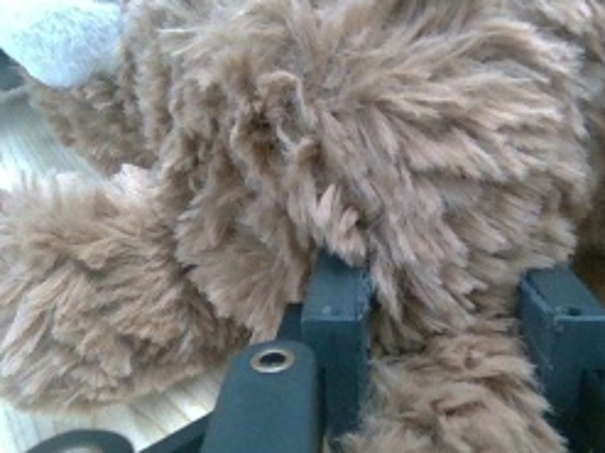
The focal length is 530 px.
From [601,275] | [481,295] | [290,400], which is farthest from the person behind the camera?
[601,275]

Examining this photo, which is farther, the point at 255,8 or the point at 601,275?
the point at 601,275

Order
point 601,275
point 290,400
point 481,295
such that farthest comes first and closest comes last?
point 601,275 > point 481,295 > point 290,400

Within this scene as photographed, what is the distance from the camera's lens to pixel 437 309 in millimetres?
79

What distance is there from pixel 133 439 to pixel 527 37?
11.0 cm

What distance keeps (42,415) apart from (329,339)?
112 millimetres

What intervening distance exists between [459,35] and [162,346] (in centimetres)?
8.4

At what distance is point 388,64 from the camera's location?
0.255ft

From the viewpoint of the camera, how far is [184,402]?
12.9cm

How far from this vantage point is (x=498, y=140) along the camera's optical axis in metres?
0.073

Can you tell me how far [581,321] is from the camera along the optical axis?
0.067 metres

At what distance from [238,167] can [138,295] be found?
3.8 centimetres

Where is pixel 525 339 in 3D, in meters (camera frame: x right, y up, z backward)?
(0.034, -0.017, -0.077)

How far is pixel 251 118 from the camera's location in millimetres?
86

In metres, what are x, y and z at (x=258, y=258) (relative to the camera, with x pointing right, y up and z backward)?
(-0.008, -0.006, -0.099)

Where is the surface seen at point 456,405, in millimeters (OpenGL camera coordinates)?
(22, -25, -71)

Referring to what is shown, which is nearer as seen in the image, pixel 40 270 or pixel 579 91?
pixel 579 91

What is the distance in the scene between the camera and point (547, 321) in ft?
0.228

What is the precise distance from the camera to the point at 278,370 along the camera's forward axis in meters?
0.066

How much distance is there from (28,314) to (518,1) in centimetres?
10.2

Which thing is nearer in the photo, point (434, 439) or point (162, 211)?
point (434, 439)

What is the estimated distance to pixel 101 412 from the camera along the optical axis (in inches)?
5.16

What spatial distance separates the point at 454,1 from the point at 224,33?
36 mm
